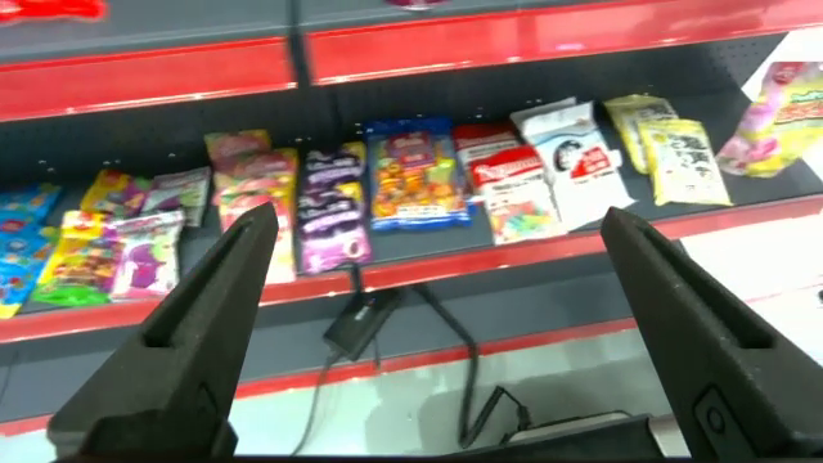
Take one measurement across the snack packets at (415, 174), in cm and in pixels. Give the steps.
Actual span: about 16.5 cm
Edge pixels: (370, 177), (463, 171)
Span in pixels = sqrt((463 - 370)^2 + (177 - 171)^2) = 93 px
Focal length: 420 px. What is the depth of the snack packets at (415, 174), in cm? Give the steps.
Depth = focal length * actual span / span in pixels = 420 * 16.5 / 93 = 74.5 cm
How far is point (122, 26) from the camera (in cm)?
33.6
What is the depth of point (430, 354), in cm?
104.0
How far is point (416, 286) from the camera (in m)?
1.110
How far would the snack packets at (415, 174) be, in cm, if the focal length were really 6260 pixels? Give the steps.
Depth = focal length * actual span / span in pixels = 6260 * 16.5 / 93 = 1110.6 cm
